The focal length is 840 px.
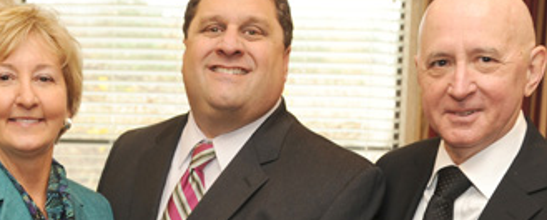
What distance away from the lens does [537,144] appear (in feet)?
6.18

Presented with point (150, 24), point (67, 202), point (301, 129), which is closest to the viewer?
point (67, 202)

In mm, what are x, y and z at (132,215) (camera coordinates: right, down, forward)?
(-328, 246, 1940)

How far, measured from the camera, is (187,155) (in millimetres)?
2021

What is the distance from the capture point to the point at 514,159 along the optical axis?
1.85m

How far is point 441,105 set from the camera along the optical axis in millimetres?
1845

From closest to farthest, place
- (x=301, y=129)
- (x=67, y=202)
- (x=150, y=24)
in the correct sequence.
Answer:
(x=67, y=202)
(x=301, y=129)
(x=150, y=24)

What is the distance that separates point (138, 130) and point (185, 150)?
0.81ft

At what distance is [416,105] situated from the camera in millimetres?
4443

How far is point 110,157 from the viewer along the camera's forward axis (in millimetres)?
2182

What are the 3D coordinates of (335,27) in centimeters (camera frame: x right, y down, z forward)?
(31, -42, 447)

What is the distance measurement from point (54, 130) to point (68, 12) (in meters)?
2.82

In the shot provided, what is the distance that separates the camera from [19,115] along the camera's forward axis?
5.30 feet

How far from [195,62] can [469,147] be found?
2.05ft

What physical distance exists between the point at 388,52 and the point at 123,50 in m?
1.37

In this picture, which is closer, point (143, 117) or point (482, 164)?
point (482, 164)

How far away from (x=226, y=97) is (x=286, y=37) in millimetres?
228

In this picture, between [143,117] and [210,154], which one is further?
[143,117]

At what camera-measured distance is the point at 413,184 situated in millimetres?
1993

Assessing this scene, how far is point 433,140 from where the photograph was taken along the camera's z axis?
2138mm

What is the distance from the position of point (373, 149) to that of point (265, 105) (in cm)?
265

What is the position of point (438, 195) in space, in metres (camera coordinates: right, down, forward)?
(0.35, 0.18, 1.87)

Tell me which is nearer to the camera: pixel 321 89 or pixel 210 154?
pixel 210 154
